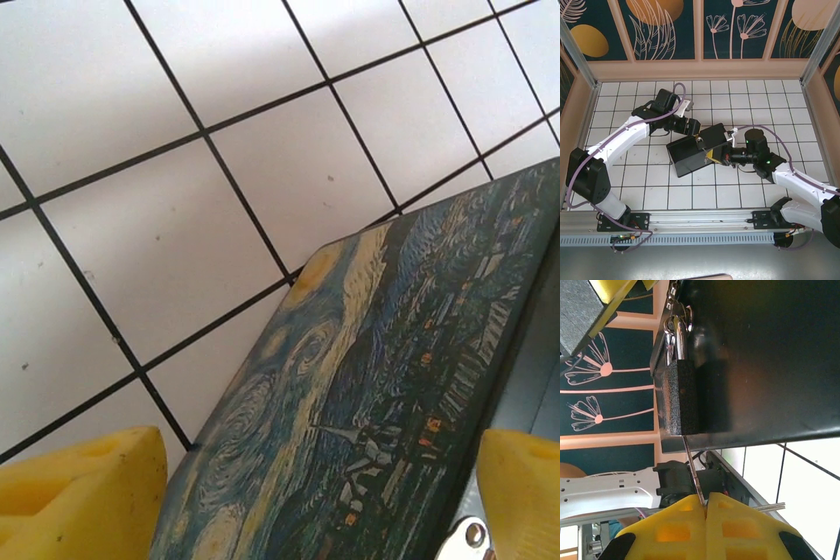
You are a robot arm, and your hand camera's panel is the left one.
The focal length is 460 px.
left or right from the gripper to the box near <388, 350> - Right.
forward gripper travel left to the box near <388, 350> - 54 millimeters.
